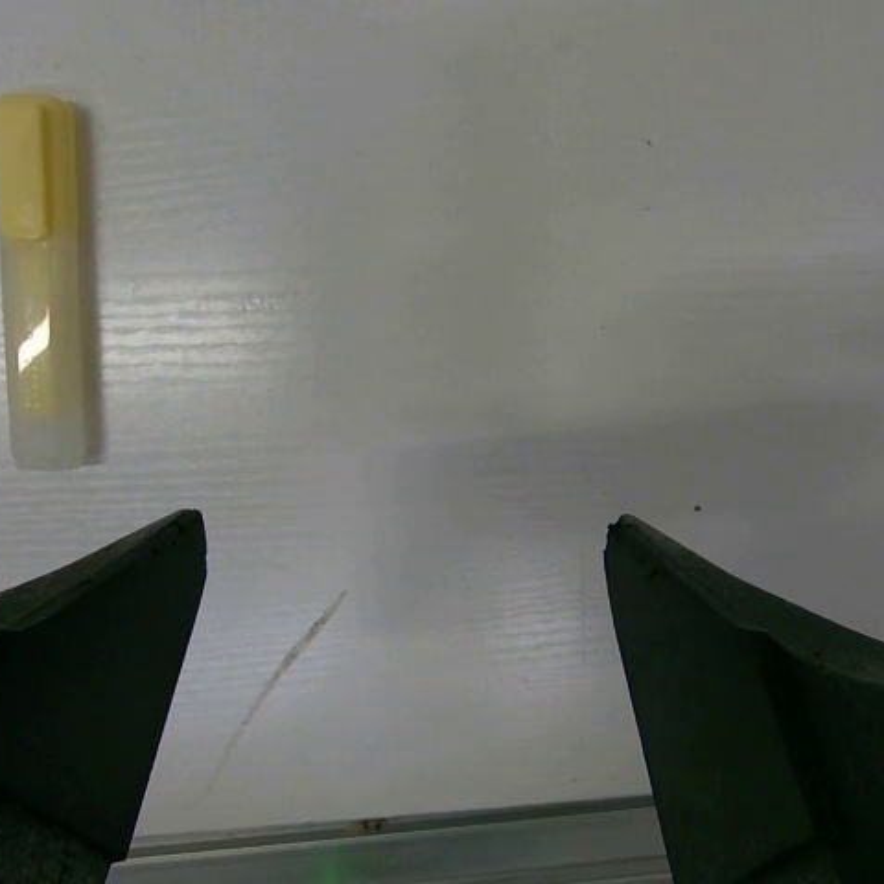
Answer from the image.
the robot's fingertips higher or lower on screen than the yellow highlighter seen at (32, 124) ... Lower
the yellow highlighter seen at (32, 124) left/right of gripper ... Left
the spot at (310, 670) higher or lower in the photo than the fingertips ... Lower
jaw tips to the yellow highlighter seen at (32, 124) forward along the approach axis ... 13.1 cm
